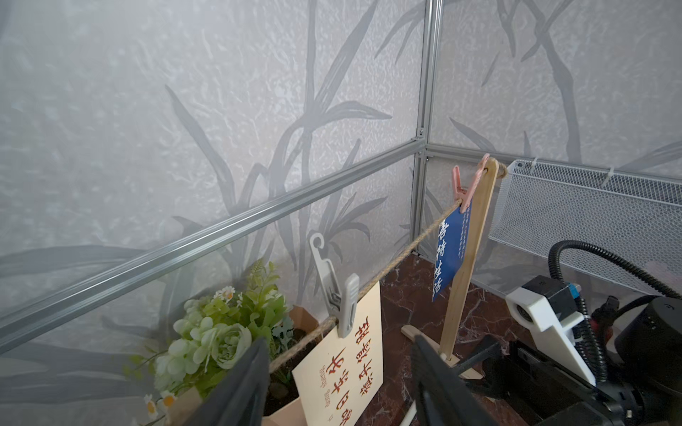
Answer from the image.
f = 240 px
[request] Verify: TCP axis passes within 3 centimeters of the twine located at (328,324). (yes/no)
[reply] no
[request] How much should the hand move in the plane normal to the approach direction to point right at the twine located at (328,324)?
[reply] left by 0.9 centimeters / down by 6.1 centimeters
